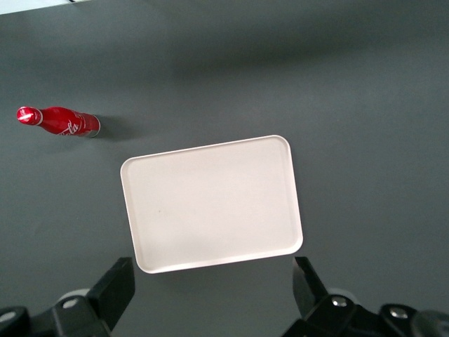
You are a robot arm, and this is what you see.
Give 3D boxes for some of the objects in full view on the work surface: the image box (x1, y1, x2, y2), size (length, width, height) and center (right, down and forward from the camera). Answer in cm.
red bottle: [17, 107, 100, 138]; [5.2, 4.7, 17.0]; [-29.7, -8.7, 51.1] cm

